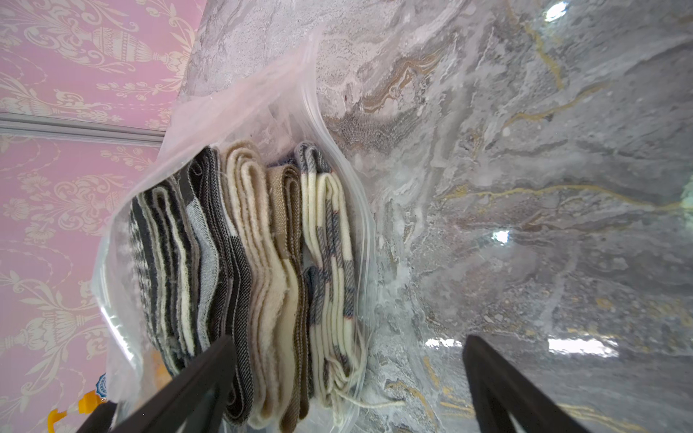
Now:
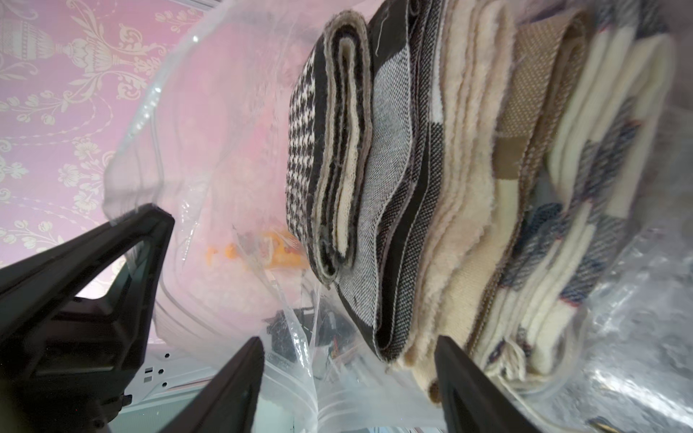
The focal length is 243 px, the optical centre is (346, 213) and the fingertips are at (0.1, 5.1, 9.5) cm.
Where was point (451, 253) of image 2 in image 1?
[268, 317]
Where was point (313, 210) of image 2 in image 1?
[158, 327]
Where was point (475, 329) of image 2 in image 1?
[303, 363]
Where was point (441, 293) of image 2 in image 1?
[271, 349]
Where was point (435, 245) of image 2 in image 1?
[257, 316]
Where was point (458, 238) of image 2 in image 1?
[271, 305]
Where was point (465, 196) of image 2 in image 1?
[270, 275]
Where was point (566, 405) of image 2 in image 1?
[375, 382]
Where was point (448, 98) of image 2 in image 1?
[236, 220]
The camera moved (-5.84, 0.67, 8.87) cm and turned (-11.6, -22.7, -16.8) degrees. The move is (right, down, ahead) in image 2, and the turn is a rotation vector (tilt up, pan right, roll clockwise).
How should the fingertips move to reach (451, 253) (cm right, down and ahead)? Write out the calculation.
Same point in image 1: (268, 317)
Lens distortion: small
With the camera's turn undone = (268, 317) rotated by (11.6, 22.7, 16.8) degrees = (351, 248)
Shift in x = 351 - 451 = -100 px
Pixels from centre = 351 - 346 = 5 px
Depth = (focal length * move right - pixels from centre * move ahead) / shift = (243 * (-5.84) - 5 * 8.87) / (-100) = (-1419.12 - 44.35) / (-100) = -1463.47 / (-100) = 14.6 cm
Right of the camera = (x - centre x) * depth / focal length = (451 - 346) * 14.6 / 243 = 6.3 cm
Down from the camera = (y - centre y) * depth / focal length = (253 - 213) * 14.6 / 243 = 2.4 cm
Offset = (right, down, depth) - fingertips = (6.3, 2.4, 14.6) - (0.1, 5.1, 9.5) = (6.2, -2.7, 5.1) cm
Between the fingers? no
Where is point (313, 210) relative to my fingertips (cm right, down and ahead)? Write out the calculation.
Same point in image 1: (158, 327)
Lens distortion: small
With the camera's turn undone = (158, 327) rotated by (11.6, 22.7, 16.8) degrees = (273, 224)
Shift in x = 273 - 313 = -40 px
Pixels from centre = 273 - 346 = -73 px
Depth = (focal length * move right - pixels from centre * move ahead) / shift = (243 * (-5.84) - (-73) * 8.87) / (-40) = (-1419.12 - (-647.51)) / (-40) = -771.61 / (-40) = 19.3 cm
Right of the camera = (x - centre x) * depth / focal length = (313 - 346) * 19.3 / 243 = -2.6 cm
Down from the camera = (y - centre y) * depth / focal length = (210 - 213) * 19.3 / 243 = -0.2 cm
Offset = (right, down, depth) - fingertips = (-2.6, -0.2, 19.3) - (0.1, 5.1, 9.5) = (-2.7, -5.3, 9.8) cm
Between the fingers? no
